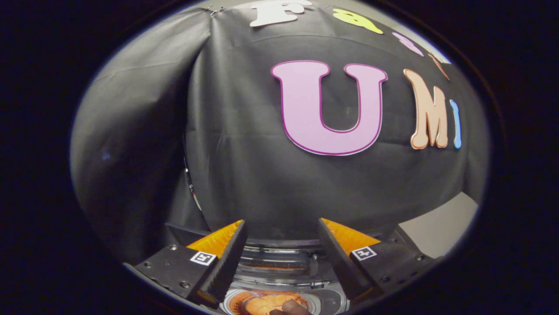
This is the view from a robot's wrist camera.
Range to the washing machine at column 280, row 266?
Approximately 5.9 in.
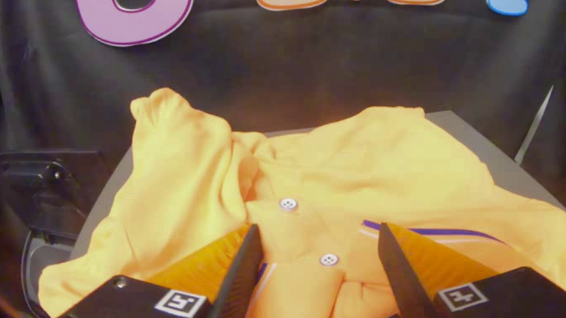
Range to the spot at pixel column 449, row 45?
Approximately 15.7 in.
